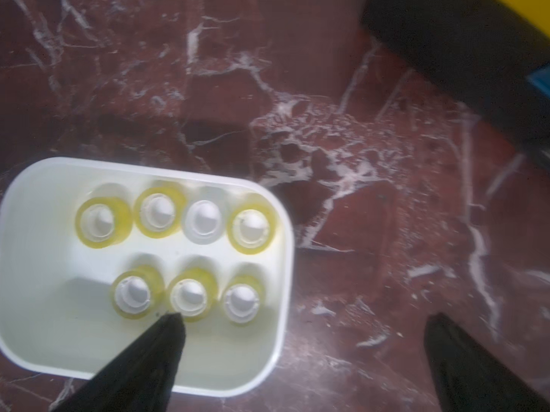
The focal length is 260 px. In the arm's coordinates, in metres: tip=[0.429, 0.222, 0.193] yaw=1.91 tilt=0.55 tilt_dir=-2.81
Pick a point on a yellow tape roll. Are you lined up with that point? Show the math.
Yellow tape roll: at (104, 213)
Where the gripper would land: (303, 247)
Error right in the image ~ -0.214 m
Error up in the image ~ 0.032 m
Image right, in the arm's axes = (cos(yaw), sin(yaw)) = (cos(1.91), sin(1.91)) = (-0.333, 0.943)
Image up, in the arm's axes = (-sin(yaw), cos(yaw)) = (-0.943, -0.333)
Move = error right * image right + error up * image up = -0.214 * (-0.333, 0.943) + 0.032 * (-0.943, -0.333) = (0.041, -0.212) m
New position = tip + move = (0.429, 0.222) + (0.041, -0.212) = (0.470, 0.010) m
Distance to move = sqrt(0.041**2 + (-0.212)**2) = 0.216 m
Lined up (within 0.02 m)? 0.216 >= 0.02, so no
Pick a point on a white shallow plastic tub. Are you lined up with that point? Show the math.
White shallow plastic tub: at (59, 330)
Where the gripper would land: (303, 247)
Error right in the image ~ -0.233 m
Error up in the image ~ -0.072 m
Image right, in the arm's axes = (cos(yaw), sin(yaw)) = (cos(1.91), sin(1.91)) = (-0.333, 0.943)
Image up, in the arm's axes = (-sin(yaw), cos(yaw)) = (-0.943, -0.333)
Move = error right * image right + error up * image up = -0.233 * (-0.333, 0.943) + (-0.072) * (-0.943, -0.333) = (0.145, -0.196) m
New position = tip + move = (0.429, 0.222) + (0.145, -0.196) = (0.574, 0.026) m
Distance to move = sqrt(0.145**2 + (-0.196)**2) = 0.244 m
Lined up (within 0.02 m)? 0.244 >= 0.02, so no
